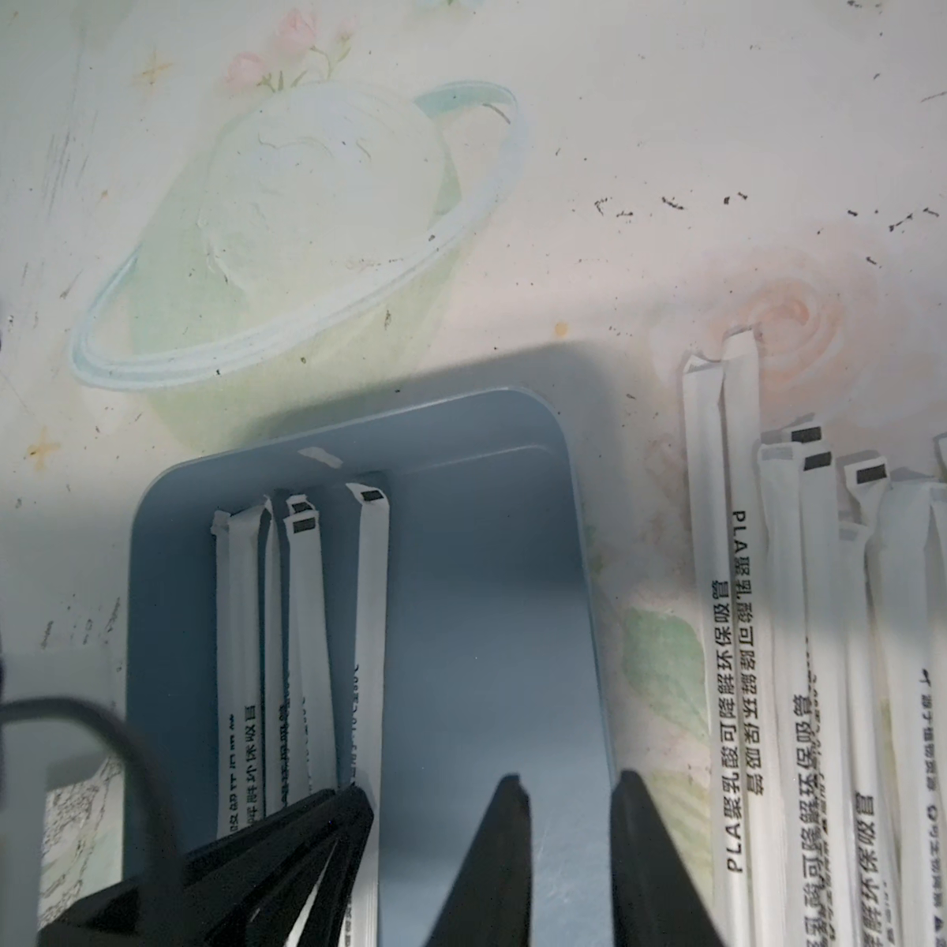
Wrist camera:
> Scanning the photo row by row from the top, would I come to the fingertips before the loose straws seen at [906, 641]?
No
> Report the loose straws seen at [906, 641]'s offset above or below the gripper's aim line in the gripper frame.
Down: 32 millimeters
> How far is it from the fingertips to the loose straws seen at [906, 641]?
Around 140 millimeters
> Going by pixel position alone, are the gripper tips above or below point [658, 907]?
Above
